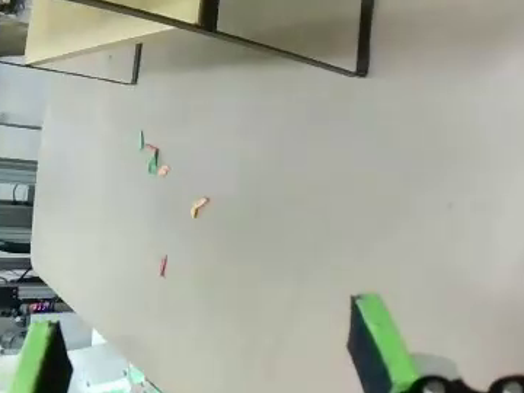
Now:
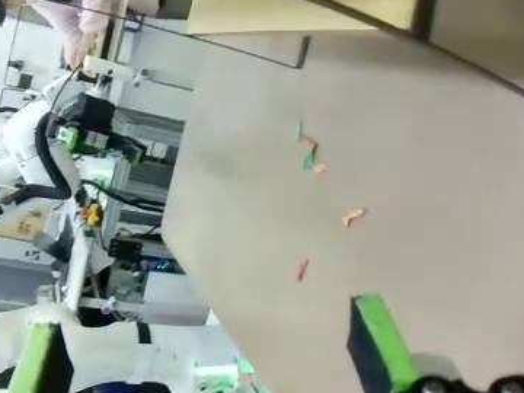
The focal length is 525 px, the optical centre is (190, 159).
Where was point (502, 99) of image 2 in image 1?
[310, 77]
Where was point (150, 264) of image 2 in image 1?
[30, 307]
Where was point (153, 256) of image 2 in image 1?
[31, 299]
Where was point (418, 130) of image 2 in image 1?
[242, 118]
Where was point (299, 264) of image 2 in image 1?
[159, 260]
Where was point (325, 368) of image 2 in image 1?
[200, 350]
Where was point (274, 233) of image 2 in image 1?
[132, 239]
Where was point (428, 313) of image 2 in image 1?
[278, 276]
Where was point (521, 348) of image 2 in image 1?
[365, 286]
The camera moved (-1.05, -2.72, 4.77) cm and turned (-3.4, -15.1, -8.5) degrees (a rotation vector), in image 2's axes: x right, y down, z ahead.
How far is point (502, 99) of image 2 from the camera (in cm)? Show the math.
Same point in image 1: (310, 77)
Lens distortion: too large to triangulate
Estimated depth ~ 35.4 cm
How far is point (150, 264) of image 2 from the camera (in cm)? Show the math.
Same point in image 1: (30, 307)
Lens distortion: too large to triangulate
Estimated depth ~ 277.2 cm
